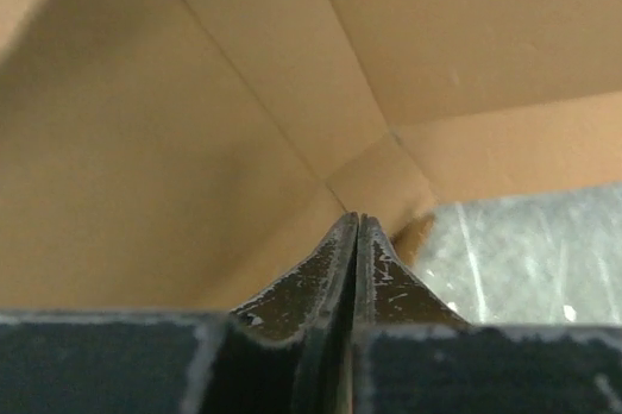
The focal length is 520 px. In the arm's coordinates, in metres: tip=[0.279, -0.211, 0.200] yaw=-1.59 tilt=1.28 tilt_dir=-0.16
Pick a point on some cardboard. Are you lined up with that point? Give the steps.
Cardboard: at (234, 54)
Where the gripper would land if lowered vertically: (244, 291)
Offset right in the picture ≈ -0.032 m
Offset up in the picture ≈ 0.098 m
Picture right, in the arm's axes = (cos(yaw), sin(yaw)) = (cos(-1.59), sin(-1.59)) = (-0.019, -1.000)
Picture up, in the arm's axes = (-sin(yaw), cos(yaw)) = (1.000, -0.019)
Move = offset right × picture right + offset up × picture up = -0.032 × (-0.019, -1.000) + 0.098 × (1.000, -0.019) = (0.099, 0.030) m
Target = tip + move = (0.279, -0.211) + (0.099, 0.030) = (0.378, -0.181) m
Length of the move = √(0.099² + 0.030²) = 0.103 m
Lined up (within 0.02 m)? 0.103 ≥ 0.02, so no
